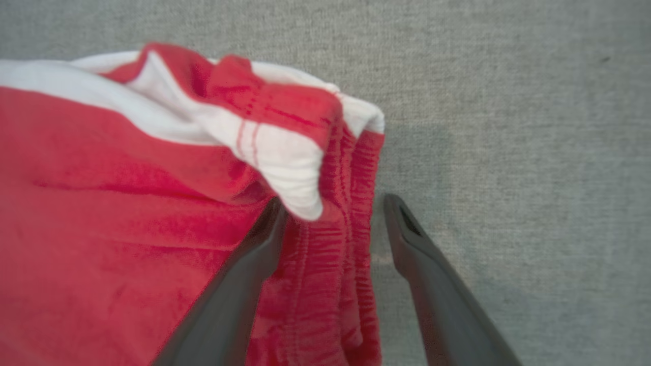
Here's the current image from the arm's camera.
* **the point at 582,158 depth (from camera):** 9 centimetres
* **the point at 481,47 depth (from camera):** 9 centimetres
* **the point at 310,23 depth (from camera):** 10 centimetres
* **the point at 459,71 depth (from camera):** 9 centimetres
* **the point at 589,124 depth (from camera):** 9 centimetres
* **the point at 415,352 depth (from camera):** 10 centimetres
